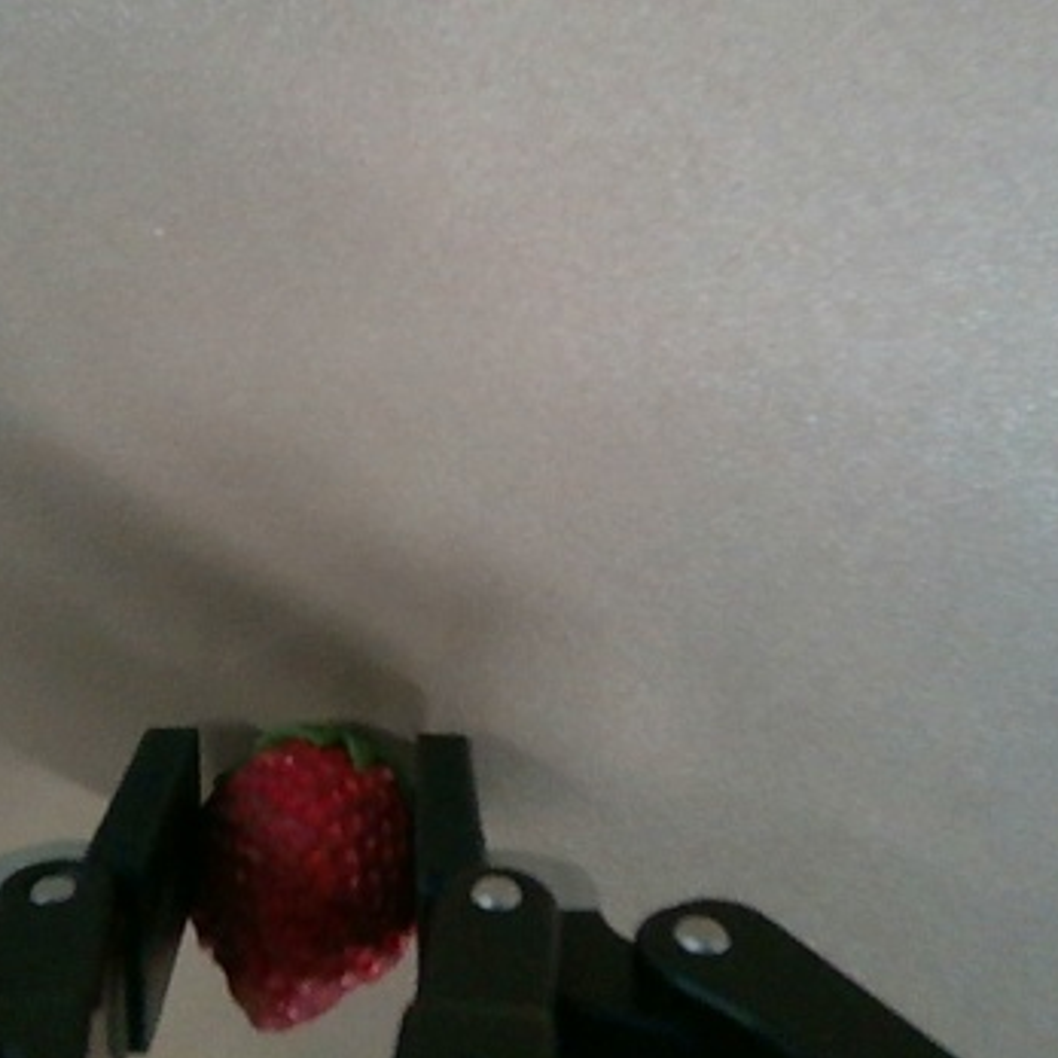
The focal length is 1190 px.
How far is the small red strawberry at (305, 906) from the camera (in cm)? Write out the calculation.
Real size ≈ 3.5 cm
Endpoints: (295, 1026), (320, 728)
Size in the image = √((320 - 295)² + (1026 - 728)²) = 299 px
Distance = focal length · real size / size in the image = 1190 · 3.5 / 299 = 13.9 cm
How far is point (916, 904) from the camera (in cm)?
15.9
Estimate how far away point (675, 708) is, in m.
0.155
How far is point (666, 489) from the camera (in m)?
0.149
